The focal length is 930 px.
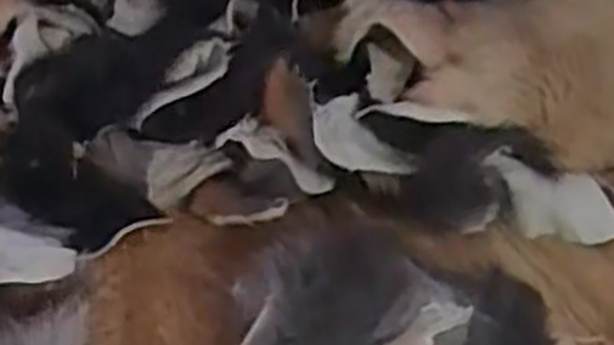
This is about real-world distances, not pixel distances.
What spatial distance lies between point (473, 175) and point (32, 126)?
0.249 m

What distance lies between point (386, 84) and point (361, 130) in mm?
45

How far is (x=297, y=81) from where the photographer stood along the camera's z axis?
20.11 inches

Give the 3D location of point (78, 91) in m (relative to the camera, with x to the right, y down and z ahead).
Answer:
(-0.135, -0.048, 0.540)

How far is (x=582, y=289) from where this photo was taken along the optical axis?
48.7 cm

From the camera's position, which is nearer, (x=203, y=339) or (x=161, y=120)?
(x=203, y=339)

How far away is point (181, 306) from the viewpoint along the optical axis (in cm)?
47.0

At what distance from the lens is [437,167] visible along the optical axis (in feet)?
1.687

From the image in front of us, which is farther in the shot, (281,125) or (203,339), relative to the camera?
(281,125)

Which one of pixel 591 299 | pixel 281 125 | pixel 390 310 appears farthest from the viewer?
pixel 281 125

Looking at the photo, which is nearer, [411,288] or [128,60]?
[411,288]

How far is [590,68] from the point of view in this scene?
53.8 centimetres

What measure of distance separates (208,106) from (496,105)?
16.3 cm

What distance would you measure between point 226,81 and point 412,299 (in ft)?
0.612

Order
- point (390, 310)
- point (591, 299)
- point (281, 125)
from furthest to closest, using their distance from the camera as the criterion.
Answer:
point (281, 125) → point (591, 299) → point (390, 310)

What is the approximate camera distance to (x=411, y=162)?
1.732 feet

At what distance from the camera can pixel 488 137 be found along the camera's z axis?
48.7cm

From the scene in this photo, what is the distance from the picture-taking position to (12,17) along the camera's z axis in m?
0.597

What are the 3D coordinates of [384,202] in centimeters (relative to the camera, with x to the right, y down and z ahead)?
(4.3, 1.6, 52.1)

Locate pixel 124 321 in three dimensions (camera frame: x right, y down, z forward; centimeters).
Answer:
(-9.1, 7.4, 46.2)

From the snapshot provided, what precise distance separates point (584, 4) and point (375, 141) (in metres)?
0.148

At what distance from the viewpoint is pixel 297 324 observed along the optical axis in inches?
16.68

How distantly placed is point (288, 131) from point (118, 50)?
0.419ft
